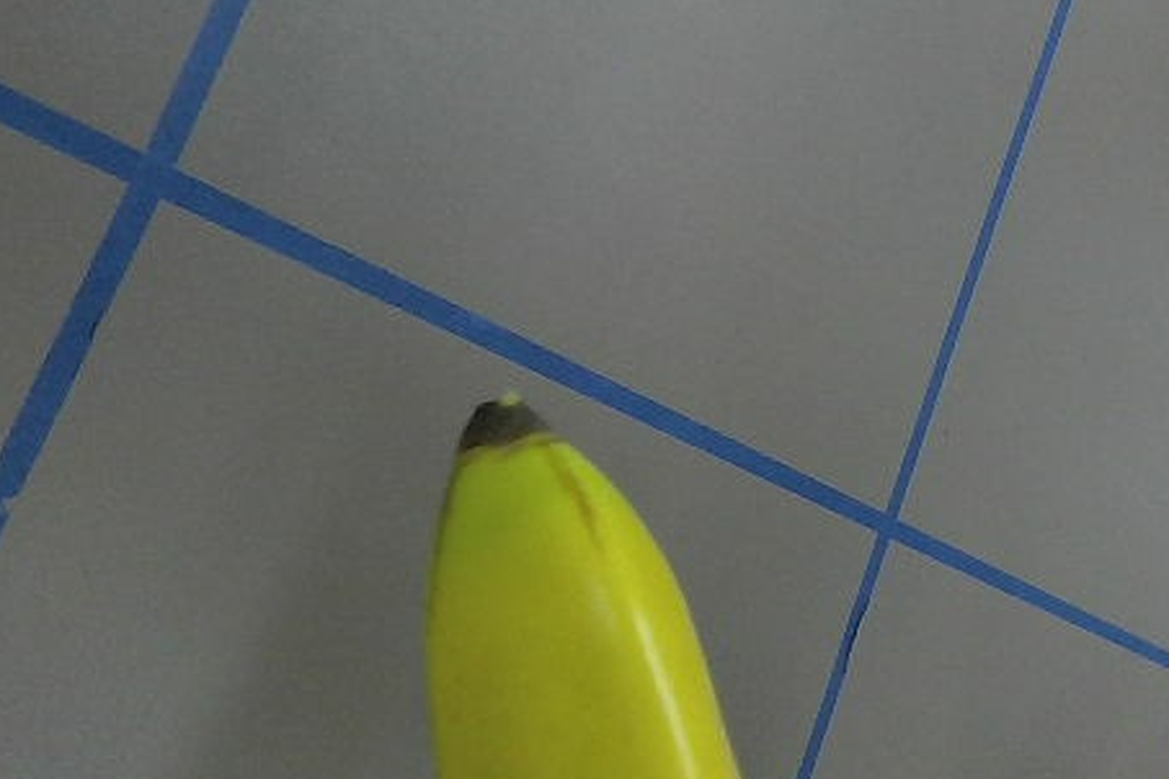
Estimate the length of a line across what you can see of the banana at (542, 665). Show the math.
Physical size ≈ 3.7 cm
Edges: (429, 687), (696, 637)
Size in the image = √((696 − 429)² + (687 − 637)²) = 272 px
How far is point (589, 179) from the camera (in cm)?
46.1
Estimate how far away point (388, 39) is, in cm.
40.3
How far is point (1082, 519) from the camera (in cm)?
71.0
